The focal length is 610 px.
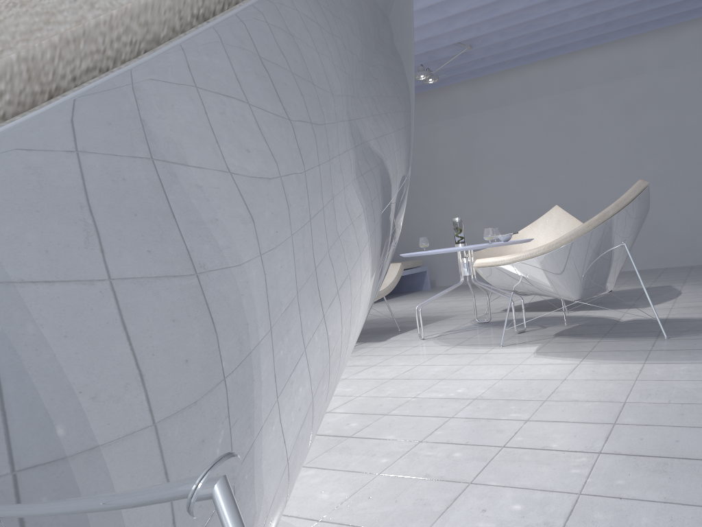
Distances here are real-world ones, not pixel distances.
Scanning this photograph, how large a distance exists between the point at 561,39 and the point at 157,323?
687cm

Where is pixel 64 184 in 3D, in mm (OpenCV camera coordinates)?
(-86, -24, 181)

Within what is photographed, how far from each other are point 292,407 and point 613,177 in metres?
7.22

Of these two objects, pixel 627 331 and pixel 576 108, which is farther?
pixel 576 108

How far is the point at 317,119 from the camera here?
266 millimetres

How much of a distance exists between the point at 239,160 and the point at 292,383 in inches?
6.9

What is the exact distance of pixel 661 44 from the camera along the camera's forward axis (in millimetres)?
6524

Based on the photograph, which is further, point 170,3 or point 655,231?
point 655,231

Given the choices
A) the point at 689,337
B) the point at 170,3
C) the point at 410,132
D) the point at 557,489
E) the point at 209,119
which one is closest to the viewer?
the point at 170,3

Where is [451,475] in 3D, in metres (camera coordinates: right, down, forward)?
(0.25, 0.53, 1.51)

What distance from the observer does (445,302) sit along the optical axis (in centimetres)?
580

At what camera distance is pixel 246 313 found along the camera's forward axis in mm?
283

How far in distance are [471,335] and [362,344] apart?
685 mm

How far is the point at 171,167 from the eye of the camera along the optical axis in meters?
0.21

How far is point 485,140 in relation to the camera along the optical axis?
25.0 ft

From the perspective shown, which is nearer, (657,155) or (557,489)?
(557,489)

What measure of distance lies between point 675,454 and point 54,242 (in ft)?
5.33

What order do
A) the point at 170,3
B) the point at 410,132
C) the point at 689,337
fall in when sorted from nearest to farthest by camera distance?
1. the point at 170,3
2. the point at 410,132
3. the point at 689,337

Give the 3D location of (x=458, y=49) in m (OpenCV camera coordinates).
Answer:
(1.09, -2.16, 6.15)

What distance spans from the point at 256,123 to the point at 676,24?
7534 millimetres

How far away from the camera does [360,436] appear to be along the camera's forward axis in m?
1.93

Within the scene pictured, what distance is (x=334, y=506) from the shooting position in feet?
4.65

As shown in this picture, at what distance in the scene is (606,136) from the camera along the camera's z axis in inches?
271
